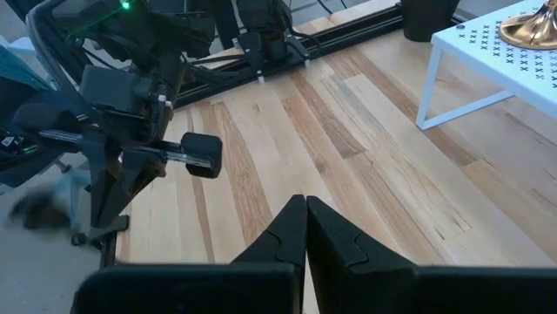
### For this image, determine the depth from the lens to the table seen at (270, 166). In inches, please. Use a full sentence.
The table seen at (270, 166) lies at roughly 18.0 in from the camera.

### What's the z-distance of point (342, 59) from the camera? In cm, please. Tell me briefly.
In camera coordinates, point (342, 59) has a depth of 61.5 cm.

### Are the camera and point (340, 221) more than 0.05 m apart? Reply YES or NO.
YES

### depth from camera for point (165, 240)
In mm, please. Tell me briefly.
Measured from the camera, point (165, 240) is 403 mm away.

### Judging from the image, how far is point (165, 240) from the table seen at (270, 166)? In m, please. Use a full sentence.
The straight-line distance between point (165, 240) and the table seen at (270, 166) is 0.188 m.

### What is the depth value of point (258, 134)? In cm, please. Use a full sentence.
The estimated depth of point (258, 134) from the camera is 51.0 cm.

